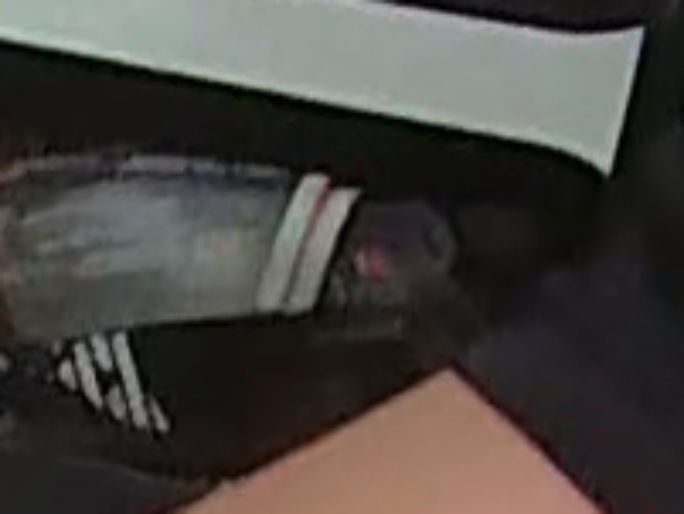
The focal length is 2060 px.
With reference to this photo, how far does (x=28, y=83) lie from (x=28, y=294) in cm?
17.0

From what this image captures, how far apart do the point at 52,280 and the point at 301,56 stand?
0.532ft

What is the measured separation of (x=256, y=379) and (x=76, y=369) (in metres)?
0.077

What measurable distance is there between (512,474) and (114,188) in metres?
0.722

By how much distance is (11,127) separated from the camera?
933 millimetres

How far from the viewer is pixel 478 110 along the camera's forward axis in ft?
3.274

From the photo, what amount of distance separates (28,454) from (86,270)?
0.091 metres

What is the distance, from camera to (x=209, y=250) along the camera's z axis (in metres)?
0.881

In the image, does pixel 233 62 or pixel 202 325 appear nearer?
pixel 202 325

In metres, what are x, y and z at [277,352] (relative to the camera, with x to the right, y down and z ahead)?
(-0.026, 0.039, 0.842)

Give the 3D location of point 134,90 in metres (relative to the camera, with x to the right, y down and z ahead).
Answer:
(-0.101, -0.081, 0.999)

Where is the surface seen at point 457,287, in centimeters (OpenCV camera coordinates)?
(4.8, 1.3, 87.6)

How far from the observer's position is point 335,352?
868 mm

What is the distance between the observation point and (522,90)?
0.978 meters

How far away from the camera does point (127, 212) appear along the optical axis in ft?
2.986

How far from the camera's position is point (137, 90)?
0.999 metres

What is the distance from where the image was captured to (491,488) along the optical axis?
0.220m

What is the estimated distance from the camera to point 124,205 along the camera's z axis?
3.010 feet

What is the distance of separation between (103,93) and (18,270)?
0.144 metres

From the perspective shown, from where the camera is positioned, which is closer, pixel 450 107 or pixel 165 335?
pixel 165 335
